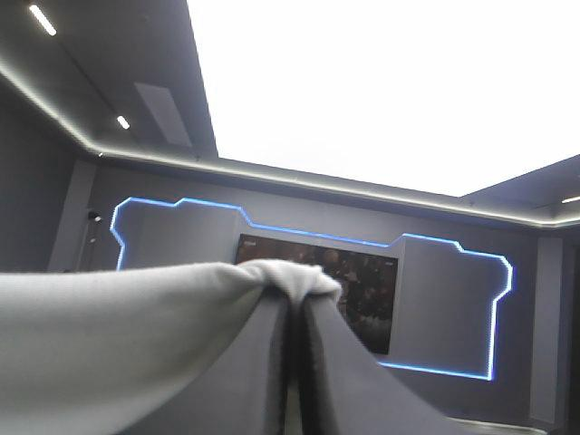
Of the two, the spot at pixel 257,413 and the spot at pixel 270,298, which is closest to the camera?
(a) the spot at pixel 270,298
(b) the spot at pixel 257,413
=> b
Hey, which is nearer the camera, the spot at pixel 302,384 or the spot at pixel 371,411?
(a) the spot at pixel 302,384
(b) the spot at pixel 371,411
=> b
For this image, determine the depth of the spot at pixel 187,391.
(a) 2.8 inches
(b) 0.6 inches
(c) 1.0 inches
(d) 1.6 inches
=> a
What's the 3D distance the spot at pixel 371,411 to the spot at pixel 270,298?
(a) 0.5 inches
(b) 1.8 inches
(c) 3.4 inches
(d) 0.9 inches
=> b
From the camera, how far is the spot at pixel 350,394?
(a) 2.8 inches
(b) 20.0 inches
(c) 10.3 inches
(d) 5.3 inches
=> a
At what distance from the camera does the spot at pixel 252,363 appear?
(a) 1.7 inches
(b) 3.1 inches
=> b
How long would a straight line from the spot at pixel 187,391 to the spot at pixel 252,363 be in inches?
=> 0.5 inches
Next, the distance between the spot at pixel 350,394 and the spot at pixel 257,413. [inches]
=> 0.6 inches
